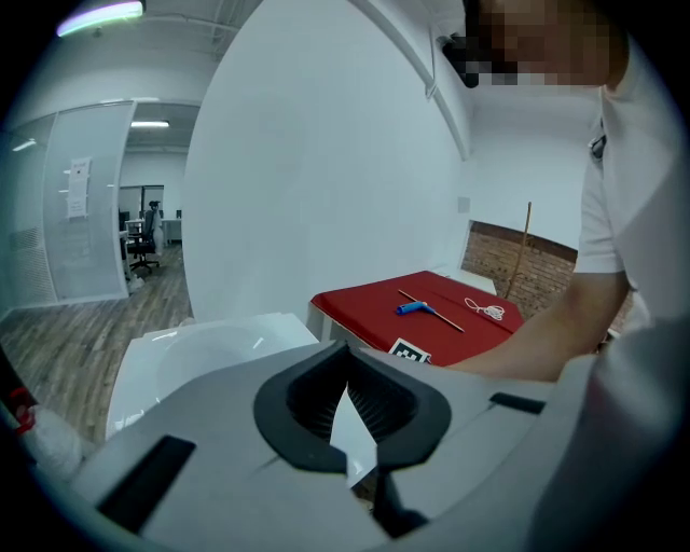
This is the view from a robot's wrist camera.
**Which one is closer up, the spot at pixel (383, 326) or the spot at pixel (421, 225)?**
The spot at pixel (383, 326) is closer to the camera.

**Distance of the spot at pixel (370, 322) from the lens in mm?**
I'd estimate 484 millimetres.

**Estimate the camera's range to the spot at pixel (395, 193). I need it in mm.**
The camera is 744 millimetres from the spot at pixel (395, 193).

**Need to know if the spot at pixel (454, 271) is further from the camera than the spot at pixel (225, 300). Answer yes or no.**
Yes.

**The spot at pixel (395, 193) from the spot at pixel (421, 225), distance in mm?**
My estimate is 412 millimetres.

